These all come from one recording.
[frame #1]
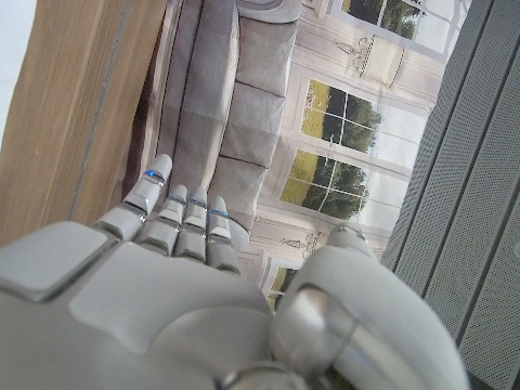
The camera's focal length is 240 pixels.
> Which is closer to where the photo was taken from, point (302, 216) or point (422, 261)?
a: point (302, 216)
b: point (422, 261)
a
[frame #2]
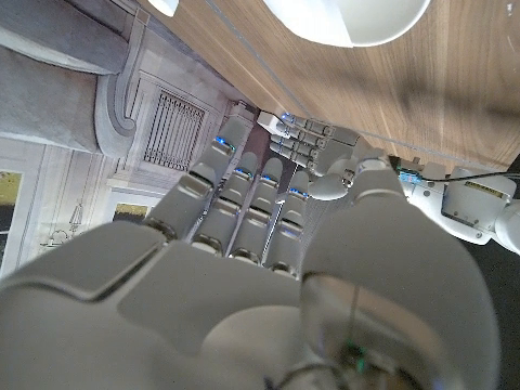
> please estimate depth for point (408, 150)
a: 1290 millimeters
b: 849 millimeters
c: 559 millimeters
c
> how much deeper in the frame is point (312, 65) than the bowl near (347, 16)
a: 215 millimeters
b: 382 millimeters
a
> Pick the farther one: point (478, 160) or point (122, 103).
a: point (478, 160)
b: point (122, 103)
b
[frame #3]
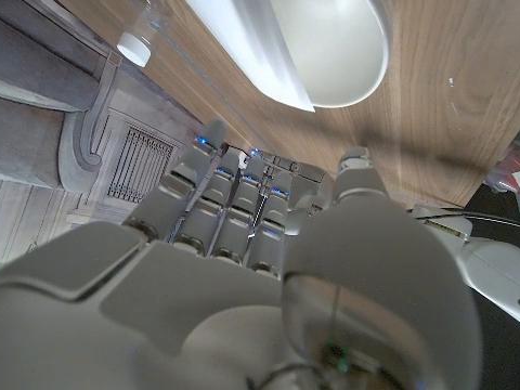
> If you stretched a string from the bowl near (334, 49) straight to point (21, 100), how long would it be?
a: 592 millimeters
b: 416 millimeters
a
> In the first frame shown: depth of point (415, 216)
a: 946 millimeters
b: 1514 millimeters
b
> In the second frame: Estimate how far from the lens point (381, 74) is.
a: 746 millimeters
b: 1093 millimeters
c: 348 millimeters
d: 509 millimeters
c
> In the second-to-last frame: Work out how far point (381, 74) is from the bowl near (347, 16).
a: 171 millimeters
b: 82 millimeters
a
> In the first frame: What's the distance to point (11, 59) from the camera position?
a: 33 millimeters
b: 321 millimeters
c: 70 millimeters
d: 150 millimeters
d
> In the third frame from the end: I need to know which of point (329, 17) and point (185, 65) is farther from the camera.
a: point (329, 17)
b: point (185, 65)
a
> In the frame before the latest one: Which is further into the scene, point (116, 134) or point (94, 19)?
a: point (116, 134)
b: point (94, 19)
a
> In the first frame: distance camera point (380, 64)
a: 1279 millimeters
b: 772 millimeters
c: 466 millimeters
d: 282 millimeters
b
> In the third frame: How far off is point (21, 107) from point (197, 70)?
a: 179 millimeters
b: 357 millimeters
b
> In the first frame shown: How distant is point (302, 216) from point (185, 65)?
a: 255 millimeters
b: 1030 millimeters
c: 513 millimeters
c
